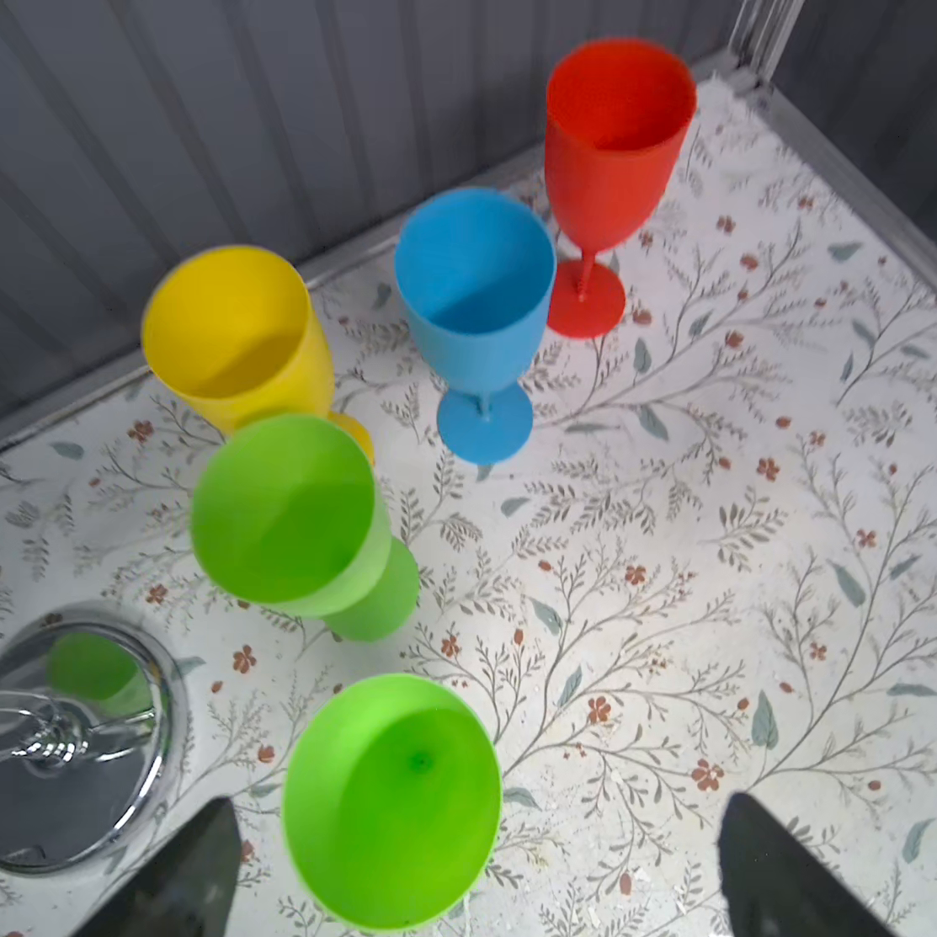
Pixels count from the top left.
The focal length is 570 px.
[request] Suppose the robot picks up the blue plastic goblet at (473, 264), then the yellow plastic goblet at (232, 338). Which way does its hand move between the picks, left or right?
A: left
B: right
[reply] A
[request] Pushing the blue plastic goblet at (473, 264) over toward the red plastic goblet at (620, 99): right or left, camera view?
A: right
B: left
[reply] A
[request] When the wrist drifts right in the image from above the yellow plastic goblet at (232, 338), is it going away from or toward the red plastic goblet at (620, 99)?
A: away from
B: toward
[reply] B
